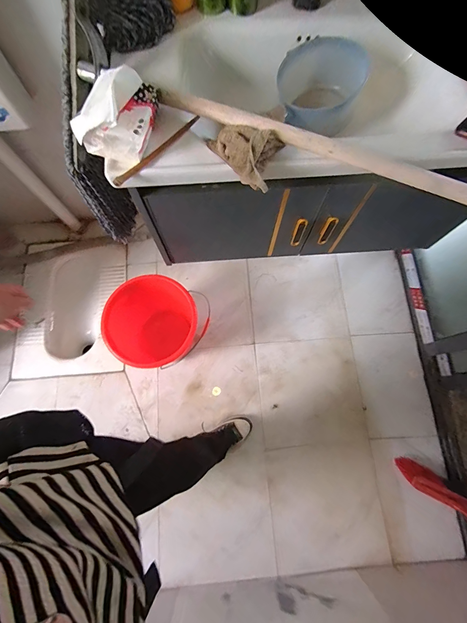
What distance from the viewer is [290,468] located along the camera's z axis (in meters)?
1.128

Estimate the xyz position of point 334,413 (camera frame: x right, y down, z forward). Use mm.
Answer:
(394, 400, 1161)

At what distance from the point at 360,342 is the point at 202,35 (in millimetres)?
1128

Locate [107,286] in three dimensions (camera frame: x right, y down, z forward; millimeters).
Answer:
(-576, -112, 1357)

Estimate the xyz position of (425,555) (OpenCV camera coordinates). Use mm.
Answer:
(675, 857, 1044)

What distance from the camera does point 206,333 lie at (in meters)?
1.250

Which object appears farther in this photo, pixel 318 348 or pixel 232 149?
pixel 318 348

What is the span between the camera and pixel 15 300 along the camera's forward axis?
0.462 m

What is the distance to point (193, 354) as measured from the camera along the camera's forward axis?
1.225 m

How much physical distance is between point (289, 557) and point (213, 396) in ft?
1.977

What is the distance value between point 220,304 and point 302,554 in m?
0.958

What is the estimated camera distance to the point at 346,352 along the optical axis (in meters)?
1.227

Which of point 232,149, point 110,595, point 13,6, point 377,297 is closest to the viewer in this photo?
point 110,595

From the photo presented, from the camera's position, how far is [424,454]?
3.676 feet

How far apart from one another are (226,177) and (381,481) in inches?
48.16

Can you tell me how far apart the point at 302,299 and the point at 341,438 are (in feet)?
1.884

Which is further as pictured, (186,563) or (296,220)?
(186,563)

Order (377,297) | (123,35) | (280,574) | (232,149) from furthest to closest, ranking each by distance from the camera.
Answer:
(377,297) → (280,574) → (123,35) → (232,149)

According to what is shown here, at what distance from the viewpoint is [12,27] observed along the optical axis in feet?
2.348

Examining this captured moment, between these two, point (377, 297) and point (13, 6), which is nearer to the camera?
point (13, 6)

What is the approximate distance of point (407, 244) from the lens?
2.762ft

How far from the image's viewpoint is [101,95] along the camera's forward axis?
1.478 feet

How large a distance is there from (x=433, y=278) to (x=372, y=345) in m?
0.350
